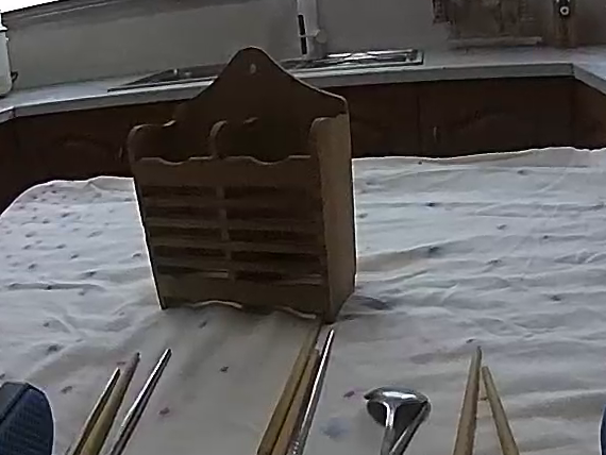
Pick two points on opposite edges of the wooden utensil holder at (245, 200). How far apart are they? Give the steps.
Real span ≈ 19.3 cm
Edge pixels: (235, 54), (247, 311)
Span in the image = √((247 − 235)² + (311 − 54)²) = 257 px
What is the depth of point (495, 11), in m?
1.737
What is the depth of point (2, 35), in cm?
189.0
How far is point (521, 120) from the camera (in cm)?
145.3
